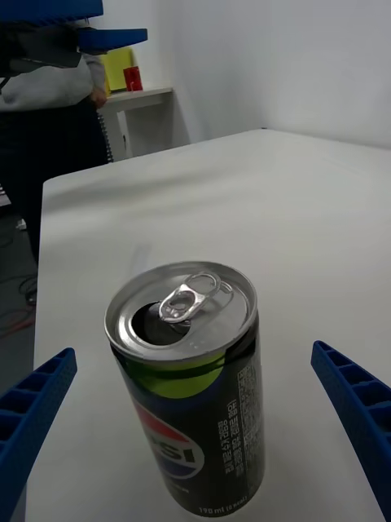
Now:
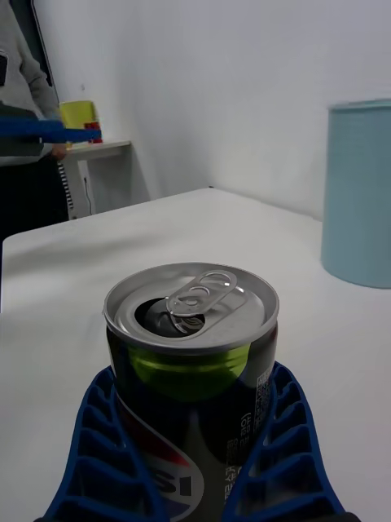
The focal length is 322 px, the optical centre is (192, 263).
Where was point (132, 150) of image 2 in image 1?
[174, 97]
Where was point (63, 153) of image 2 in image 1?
[102, 99]
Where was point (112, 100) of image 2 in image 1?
[152, 42]
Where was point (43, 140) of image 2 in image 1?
[80, 49]
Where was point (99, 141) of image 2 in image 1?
[139, 88]
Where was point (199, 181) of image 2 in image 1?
[248, 123]
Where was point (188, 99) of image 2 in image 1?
[240, 24]
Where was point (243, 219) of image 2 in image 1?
[304, 155]
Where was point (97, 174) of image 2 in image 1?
[136, 130]
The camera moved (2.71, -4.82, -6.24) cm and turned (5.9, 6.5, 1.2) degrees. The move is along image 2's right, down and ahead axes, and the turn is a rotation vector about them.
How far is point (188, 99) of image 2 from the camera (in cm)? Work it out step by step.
In image 1: (240, 24)
Lens distortion: too large to triangulate
Estimated depth ≈ 99.4 cm
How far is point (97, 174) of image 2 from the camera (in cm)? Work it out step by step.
In image 1: (136, 130)
Lens distortion: small
Without the rotation = (136, 130) rotated by (-5.9, -6.5, -1.2) degrees = (98, 166)
Disparity in y = 166 − 174 = -8 px, too small to triangulate
Estimated depth ≈ 250.9 cm
